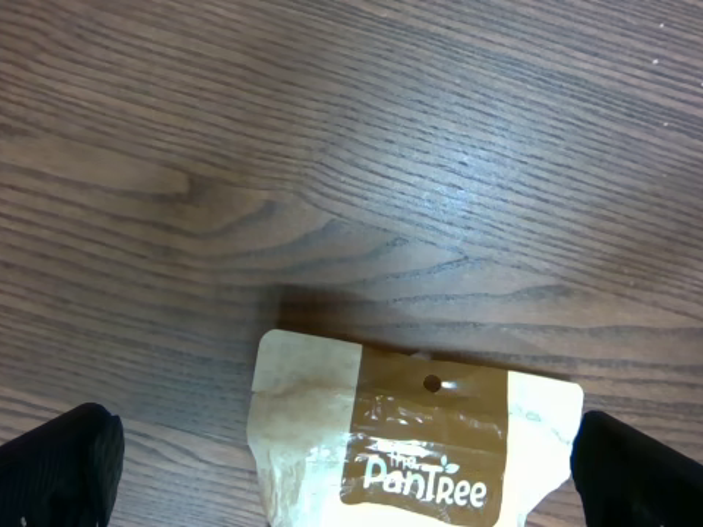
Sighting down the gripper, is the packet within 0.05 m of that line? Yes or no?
No.
